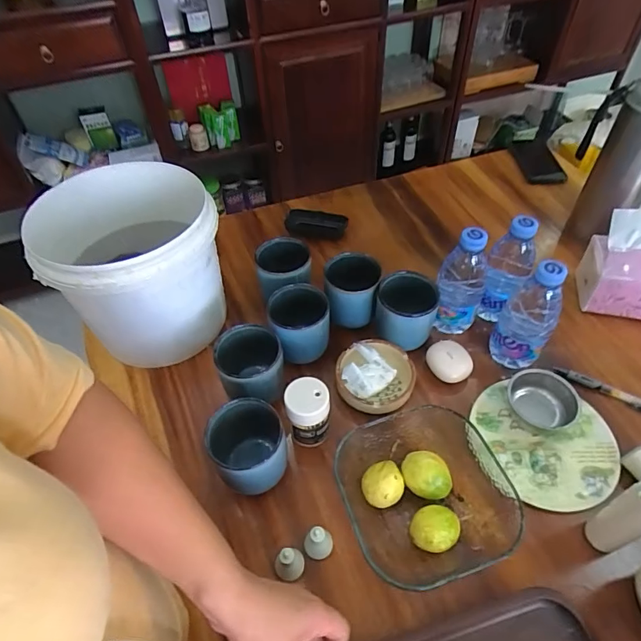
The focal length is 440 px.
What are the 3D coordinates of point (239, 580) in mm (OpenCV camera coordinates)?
(-62, 198, 334)

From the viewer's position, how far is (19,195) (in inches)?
56.85

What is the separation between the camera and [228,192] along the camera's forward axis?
1.88m

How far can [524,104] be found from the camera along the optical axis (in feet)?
6.49

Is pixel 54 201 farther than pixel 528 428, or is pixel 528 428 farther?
pixel 54 201

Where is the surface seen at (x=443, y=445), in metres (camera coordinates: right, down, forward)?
(0.141, 0.144, 0.502)

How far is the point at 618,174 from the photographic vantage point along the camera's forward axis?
67.8 cm

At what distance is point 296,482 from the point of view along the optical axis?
1.674ft

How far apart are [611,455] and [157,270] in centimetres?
56.3

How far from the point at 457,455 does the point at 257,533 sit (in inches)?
9.38

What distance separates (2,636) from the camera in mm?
169

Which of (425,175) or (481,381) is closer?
(481,381)

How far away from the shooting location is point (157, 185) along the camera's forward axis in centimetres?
60.6

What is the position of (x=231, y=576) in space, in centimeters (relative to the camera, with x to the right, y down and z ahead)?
(-6.8, 19.4, 33.3)

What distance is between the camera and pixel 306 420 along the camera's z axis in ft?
1.58

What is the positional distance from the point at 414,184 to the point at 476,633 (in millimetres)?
772

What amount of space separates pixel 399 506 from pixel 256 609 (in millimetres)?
201

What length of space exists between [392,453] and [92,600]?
354 mm

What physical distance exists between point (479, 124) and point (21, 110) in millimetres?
1903

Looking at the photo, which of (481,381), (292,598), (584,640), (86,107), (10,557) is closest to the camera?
(10,557)

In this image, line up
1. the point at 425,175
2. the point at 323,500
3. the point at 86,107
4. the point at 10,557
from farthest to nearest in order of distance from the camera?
the point at 86,107
the point at 425,175
the point at 323,500
the point at 10,557

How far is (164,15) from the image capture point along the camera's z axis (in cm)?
142.7

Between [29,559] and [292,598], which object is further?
[292,598]
